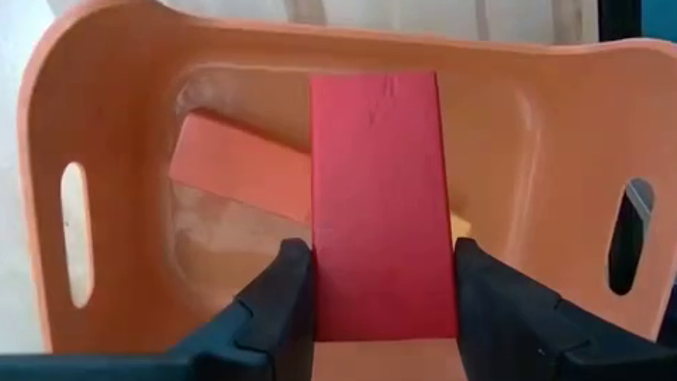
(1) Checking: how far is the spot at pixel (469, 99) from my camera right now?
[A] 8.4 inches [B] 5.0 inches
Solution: [A]
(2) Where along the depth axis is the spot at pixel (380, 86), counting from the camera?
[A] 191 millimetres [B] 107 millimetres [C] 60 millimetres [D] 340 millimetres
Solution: [B]
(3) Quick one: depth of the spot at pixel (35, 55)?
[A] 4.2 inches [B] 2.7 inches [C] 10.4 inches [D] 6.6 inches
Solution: [A]
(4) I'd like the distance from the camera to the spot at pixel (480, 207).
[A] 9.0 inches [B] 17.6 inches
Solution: [A]
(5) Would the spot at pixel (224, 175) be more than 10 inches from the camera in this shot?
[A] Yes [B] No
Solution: [B]
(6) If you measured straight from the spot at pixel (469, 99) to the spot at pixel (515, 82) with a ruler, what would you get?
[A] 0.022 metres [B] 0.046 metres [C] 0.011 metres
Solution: [A]
